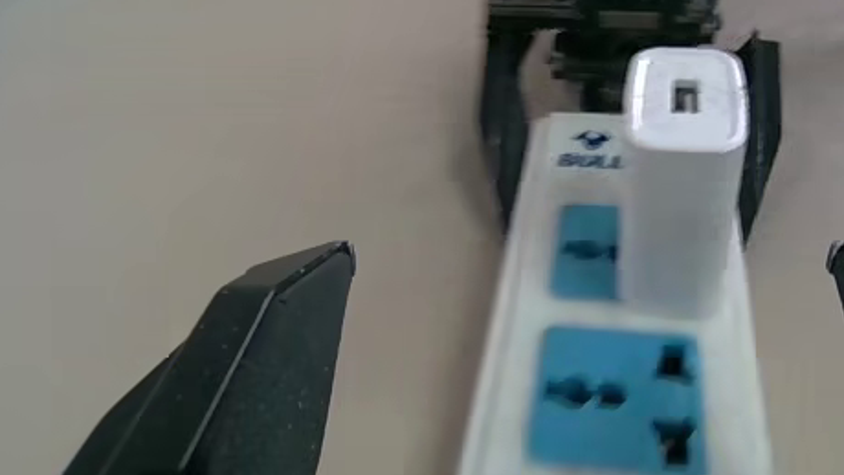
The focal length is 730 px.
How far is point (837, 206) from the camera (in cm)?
23.6
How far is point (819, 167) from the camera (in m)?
0.25
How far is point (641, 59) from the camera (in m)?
0.15
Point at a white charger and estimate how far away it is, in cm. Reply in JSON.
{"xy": [687, 109], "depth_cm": 14.1}
